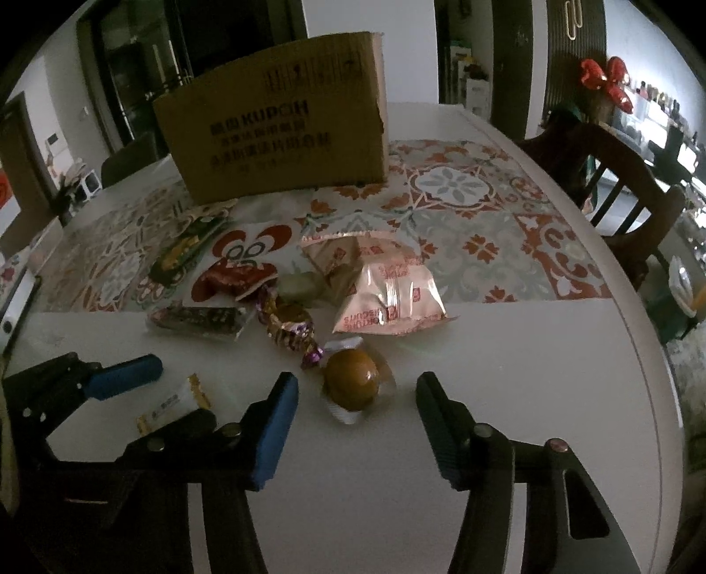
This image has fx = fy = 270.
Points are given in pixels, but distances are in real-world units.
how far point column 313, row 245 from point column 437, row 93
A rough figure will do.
138 centimetres

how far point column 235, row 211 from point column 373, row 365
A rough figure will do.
22 centimetres

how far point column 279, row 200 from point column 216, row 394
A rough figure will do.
19 centimetres

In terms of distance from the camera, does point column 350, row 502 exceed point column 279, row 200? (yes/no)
No

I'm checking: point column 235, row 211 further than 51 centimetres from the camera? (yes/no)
No

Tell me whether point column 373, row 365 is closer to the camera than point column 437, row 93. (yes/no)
Yes

